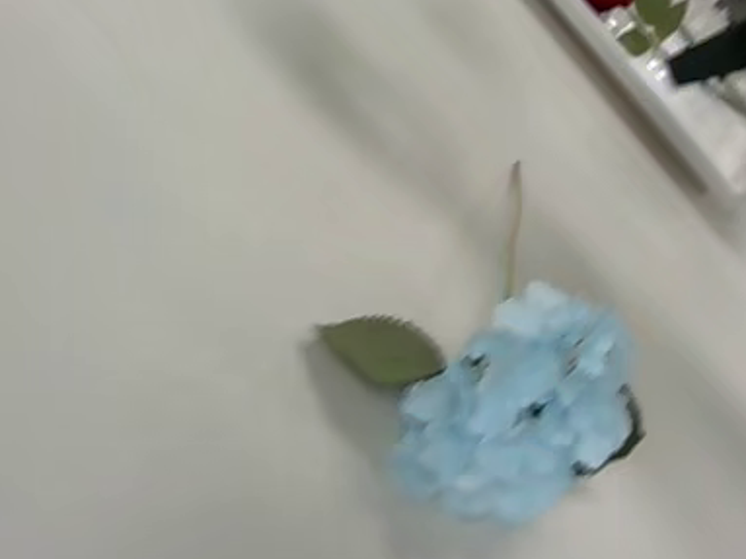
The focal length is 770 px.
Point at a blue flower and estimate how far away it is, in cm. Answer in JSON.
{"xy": [546, 384], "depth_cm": 41.2}
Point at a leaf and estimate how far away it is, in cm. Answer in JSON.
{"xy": [390, 353], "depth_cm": 47.3}
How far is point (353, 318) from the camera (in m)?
0.481
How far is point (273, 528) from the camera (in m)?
0.389
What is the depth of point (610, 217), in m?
0.708
